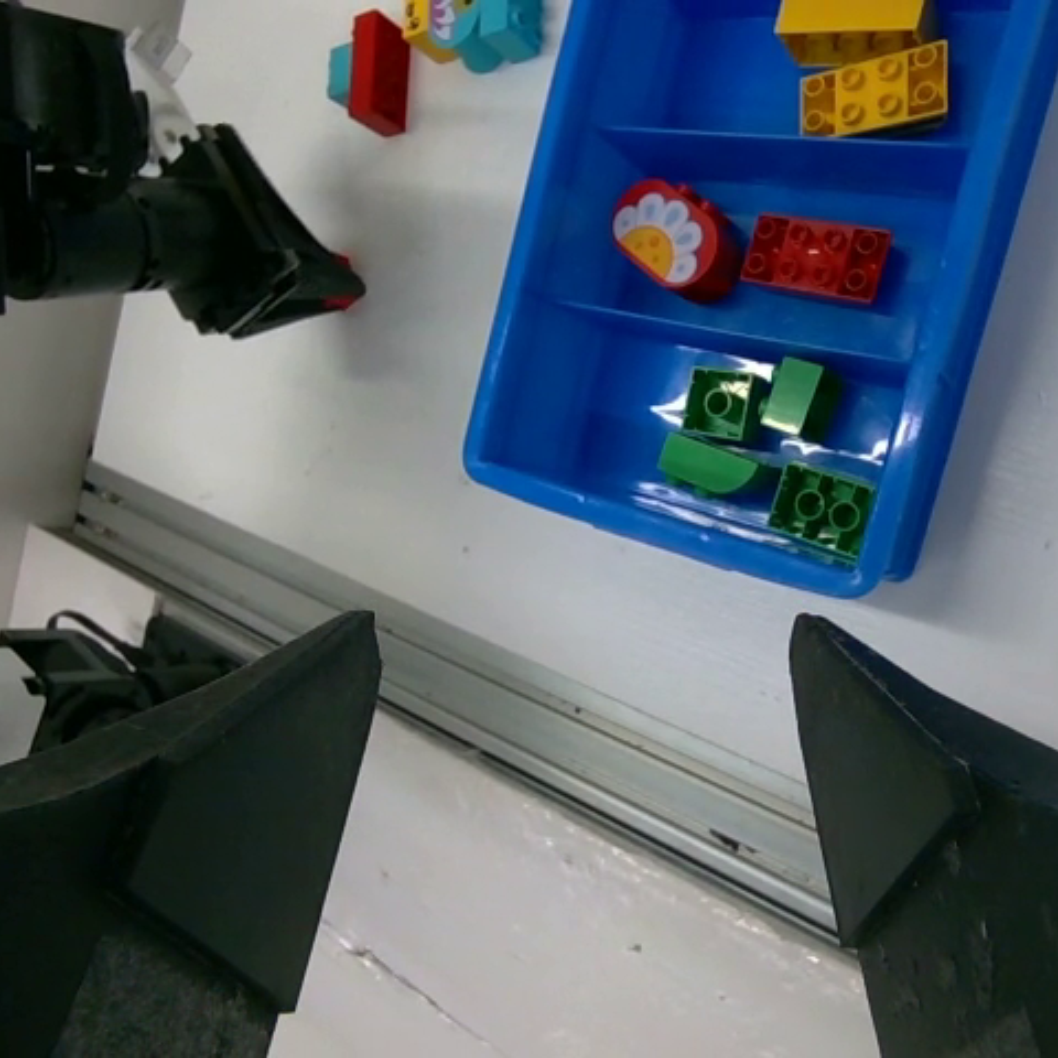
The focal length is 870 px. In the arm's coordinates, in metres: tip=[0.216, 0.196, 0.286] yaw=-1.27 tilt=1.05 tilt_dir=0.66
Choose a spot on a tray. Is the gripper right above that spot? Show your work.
Tray: pixel (671, 89)
Going straight down, the gripper lands at: (925, 611)
Error right in the picture ≈ -0.114 m
Error up in the picture ≈ 0.265 m
Picture right, in the arm's axes = (cos(yaw), sin(yaw)) = (cos(-1.27), sin(-1.27)) = (0.296, -0.955)
Picture up, in the arm's axes = (-sin(yaw), cos(yaw)) = (0.955, 0.296)
Move = error right * picture right + error up * picture up = -0.114 * (0.296, -0.955) + 0.265 * (0.955, 0.296) = (0.219, 0.187) m
Goal = tip + move = (0.216, 0.196) + (0.219, 0.187) = (0.435, 0.383) m
Length of the move = sqrt(0.219^2 + 0.187^2) = 0.288 m
Lined up (within 0.02 m)? 0.288 >= 0.02, so no
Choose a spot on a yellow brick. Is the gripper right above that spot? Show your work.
Yellow brick: pixel (882, 93)
Going straight down, the gripper lands at: (925, 611)
Error right in the picture ≈ -0.005 m
Error up in the picture ≈ 0.221 m
Picture right, in the arm's axes = (cos(yaw), sin(yaw)) = (cos(-1.27), sin(-1.27)) = (0.296, -0.955)
Picture up, in the arm's axes = (-sin(yaw), cos(yaw)) = (0.955, 0.296)
Move = error right * picture right + error up * picture up = -0.005 * (0.296, -0.955) + 0.221 * (0.955, 0.296) = (0.210, 0.070) m
Goal = tip + move = (0.216, 0.196) + (0.210, 0.070) = (0.426, 0.266) m
Length of the move = sqrt(0.210^2 + 0.070^2) = 0.221 m
Lined up (within 0.02 m)? 0.221 >= 0.02, so no
